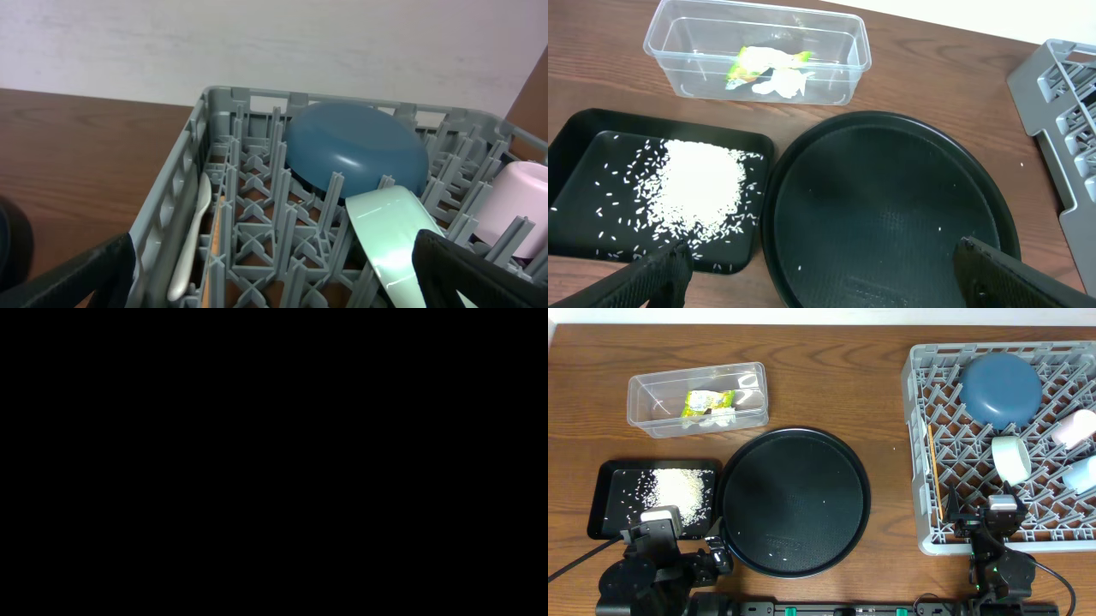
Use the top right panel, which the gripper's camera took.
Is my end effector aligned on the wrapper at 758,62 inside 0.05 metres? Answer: no
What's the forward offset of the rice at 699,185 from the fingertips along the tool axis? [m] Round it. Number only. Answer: 0.25
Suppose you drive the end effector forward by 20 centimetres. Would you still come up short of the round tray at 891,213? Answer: yes
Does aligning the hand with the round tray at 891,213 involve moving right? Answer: yes
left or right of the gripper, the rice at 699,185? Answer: left
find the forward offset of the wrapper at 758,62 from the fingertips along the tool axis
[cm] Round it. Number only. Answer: 34
